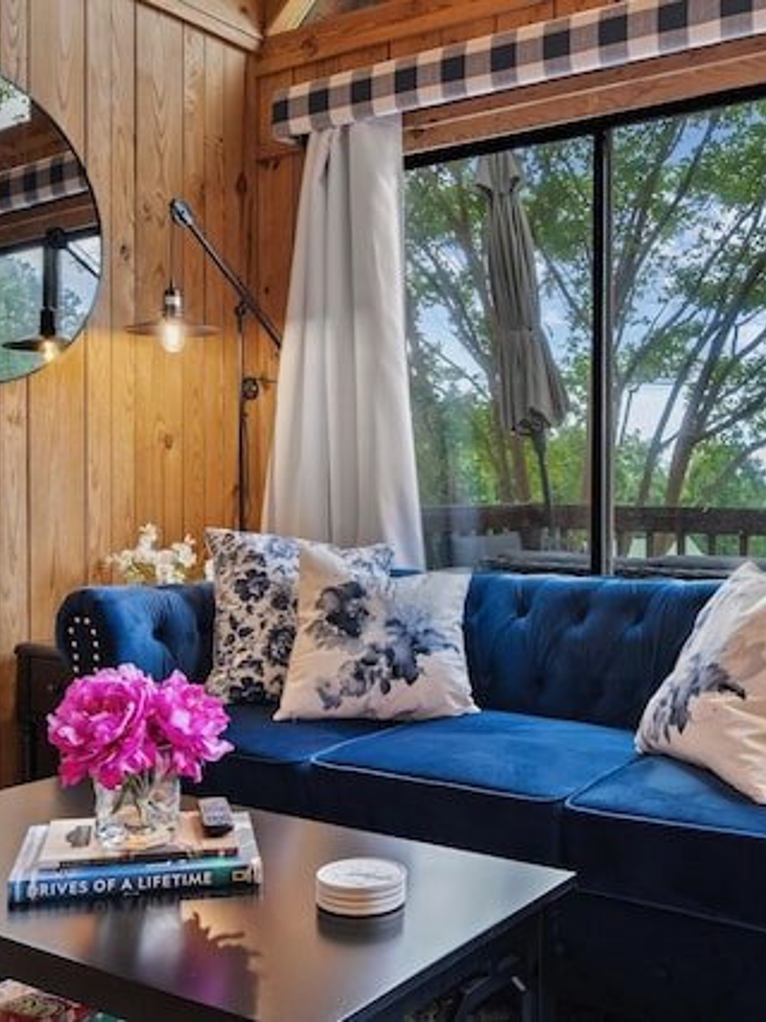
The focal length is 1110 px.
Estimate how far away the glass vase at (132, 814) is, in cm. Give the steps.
Opposite edges: (94, 811), (180, 811)
Physical span ≈ 12.3 cm
Span in the image = 180 - 94 = 86 px
Distance = focal length × physical span / span in the image = 1110 × 12.3 / 86 = 158.8 cm
